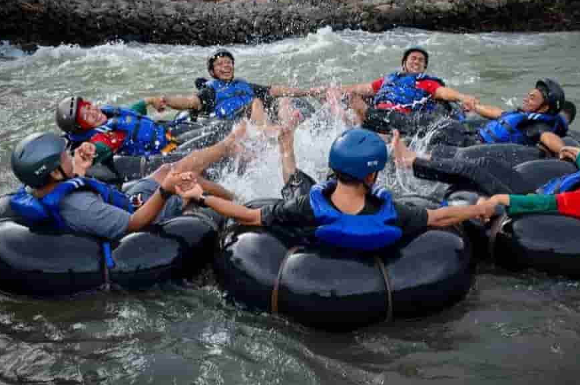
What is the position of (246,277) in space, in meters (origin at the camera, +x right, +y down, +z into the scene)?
(-0.35, 0.68, 4.95)

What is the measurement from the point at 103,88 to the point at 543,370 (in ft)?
35.1

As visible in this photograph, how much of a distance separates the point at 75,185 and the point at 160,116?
619 centimetres

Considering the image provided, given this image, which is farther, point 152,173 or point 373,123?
point 373,123

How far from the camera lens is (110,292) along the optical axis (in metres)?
5.45

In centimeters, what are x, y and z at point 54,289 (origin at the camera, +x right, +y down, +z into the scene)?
(-198, 82, 530)

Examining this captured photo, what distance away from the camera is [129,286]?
536 centimetres

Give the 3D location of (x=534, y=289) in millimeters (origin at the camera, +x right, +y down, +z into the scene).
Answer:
(2132, 849, 5294)

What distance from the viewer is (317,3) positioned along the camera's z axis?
60.6 ft

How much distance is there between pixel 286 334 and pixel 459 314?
1.44 meters

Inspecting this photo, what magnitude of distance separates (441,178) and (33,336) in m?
3.96

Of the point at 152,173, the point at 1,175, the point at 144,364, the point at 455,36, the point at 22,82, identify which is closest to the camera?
the point at 144,364

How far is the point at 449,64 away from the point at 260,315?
10.5 meters

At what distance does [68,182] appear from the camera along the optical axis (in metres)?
5.22

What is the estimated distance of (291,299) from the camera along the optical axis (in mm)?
4780

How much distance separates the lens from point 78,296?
5418 millimetres

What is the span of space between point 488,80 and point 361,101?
528 centimetres

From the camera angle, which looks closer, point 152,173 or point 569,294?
point 569,294

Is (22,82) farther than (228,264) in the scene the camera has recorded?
Yes

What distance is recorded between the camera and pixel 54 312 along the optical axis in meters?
5.32

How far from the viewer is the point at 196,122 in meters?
8.47

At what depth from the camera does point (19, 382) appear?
4.58 metres

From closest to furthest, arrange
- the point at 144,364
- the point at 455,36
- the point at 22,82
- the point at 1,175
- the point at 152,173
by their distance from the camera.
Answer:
the point at 144,364
the point at 152,173
the point at 1,175
the point at 22,82
the point at 455,36
